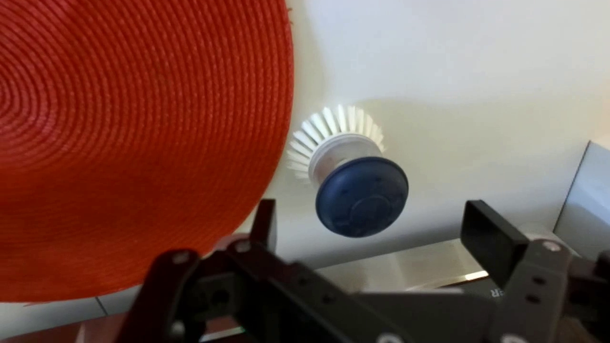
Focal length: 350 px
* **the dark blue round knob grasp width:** 56 mm
